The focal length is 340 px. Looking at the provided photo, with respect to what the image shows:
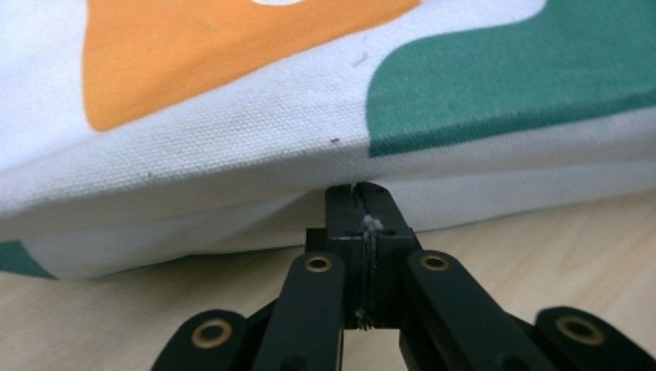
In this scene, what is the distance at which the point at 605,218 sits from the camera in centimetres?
15.7

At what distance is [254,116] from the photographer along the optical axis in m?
0.09

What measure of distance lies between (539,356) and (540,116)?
0.248ft

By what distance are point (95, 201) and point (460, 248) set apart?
0.439ft

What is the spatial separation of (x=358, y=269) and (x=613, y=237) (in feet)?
0.48

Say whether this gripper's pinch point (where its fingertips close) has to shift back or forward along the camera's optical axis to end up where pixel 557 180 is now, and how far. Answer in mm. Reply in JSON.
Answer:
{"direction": "forward", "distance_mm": 20}

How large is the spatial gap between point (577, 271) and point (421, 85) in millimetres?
115

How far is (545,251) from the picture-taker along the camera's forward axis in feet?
0.48

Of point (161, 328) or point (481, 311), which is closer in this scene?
point (481, 311)

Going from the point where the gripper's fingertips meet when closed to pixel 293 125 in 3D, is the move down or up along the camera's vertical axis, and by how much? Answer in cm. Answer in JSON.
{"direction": "up", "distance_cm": 2.3}

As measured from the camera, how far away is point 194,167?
0.09 m

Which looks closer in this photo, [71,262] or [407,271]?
[407,271]

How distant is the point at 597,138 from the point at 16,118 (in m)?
0.21

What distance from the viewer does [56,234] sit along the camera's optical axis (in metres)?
0.10

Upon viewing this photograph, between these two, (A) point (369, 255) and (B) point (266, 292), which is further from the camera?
(B) point (266, 292)

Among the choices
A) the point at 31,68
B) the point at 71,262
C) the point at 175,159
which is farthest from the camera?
the point at 31,68

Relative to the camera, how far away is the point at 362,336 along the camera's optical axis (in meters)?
0.12

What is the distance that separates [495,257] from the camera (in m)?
0.14

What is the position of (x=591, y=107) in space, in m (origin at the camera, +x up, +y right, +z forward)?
(0.024, 0.080, 0.101)

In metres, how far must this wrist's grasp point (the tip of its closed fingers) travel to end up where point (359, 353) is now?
0.06

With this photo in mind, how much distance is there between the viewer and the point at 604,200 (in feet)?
0.53

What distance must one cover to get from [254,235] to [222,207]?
0.02 meters

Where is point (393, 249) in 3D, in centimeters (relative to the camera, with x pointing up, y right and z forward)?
(-1.4, 1.4, 7.4)

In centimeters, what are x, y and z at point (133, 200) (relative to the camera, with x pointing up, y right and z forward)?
(-0.4, -5.2, 9.0)

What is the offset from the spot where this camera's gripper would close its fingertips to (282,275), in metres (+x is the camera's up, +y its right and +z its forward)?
(-0.028, -0.028, 0.019)

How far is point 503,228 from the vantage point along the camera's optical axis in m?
0.15

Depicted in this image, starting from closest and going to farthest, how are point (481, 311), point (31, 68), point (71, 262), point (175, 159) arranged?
point (481, 311) < point (175, 159) < point (71, 262) < point (31, 68)
